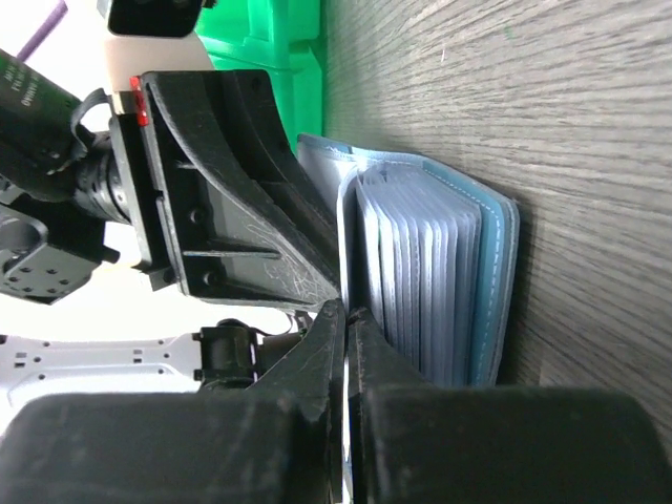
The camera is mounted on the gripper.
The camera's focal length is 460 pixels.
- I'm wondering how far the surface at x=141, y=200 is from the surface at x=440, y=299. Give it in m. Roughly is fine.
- 0.15 m
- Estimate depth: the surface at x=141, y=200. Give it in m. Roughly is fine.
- 0.20 m
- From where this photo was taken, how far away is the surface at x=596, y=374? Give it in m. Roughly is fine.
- 0.08 m
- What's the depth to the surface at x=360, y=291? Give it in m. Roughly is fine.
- 0.13 m
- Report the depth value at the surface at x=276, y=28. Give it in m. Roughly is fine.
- 0.27 m
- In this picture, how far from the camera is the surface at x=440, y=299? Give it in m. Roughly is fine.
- 0.10 m
